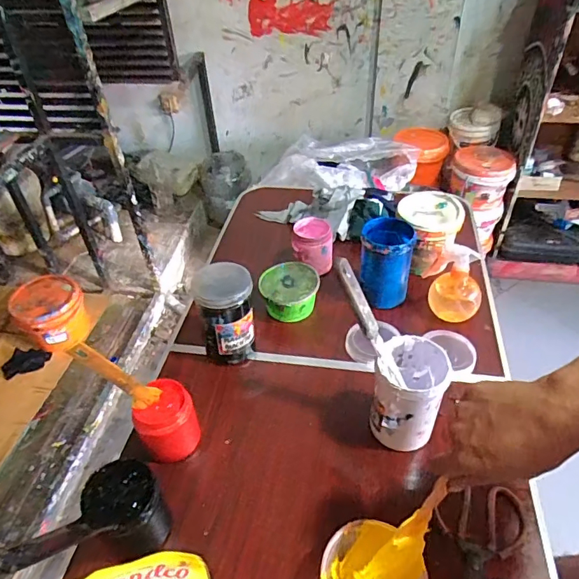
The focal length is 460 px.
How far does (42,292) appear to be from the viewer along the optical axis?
1.55 meters

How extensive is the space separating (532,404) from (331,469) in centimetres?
35.5

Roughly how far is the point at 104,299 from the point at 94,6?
99.5cm

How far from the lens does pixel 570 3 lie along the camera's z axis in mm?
1232

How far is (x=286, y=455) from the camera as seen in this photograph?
681 millimetres

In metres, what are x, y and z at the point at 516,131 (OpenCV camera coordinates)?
(0.827, -0.576, 1.680)

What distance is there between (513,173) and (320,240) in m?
1.08

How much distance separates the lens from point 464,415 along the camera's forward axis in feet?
1.37

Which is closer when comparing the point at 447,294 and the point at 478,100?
the point at 447,294

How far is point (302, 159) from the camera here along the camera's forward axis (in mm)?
1568

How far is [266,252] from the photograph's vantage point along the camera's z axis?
1.20m

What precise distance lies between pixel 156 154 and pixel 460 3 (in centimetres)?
144.5

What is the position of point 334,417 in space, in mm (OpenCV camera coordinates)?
(71, 200, 719)

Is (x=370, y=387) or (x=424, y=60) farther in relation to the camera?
(x=424, y=60)

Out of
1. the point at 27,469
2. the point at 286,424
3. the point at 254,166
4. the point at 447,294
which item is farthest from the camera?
the point at 254,166

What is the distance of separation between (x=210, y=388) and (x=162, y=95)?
1.72m

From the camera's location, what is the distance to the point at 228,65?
6.400ft

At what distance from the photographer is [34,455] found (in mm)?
1334

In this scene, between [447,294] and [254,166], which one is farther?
[254,166]

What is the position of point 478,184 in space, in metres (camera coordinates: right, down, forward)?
(0.691, -0.382, 1.683)

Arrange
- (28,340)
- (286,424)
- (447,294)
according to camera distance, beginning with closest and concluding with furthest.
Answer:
(286,424) < (447,294) < (28,340)

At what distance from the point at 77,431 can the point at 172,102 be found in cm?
146.2

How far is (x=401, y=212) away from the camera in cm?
93.5
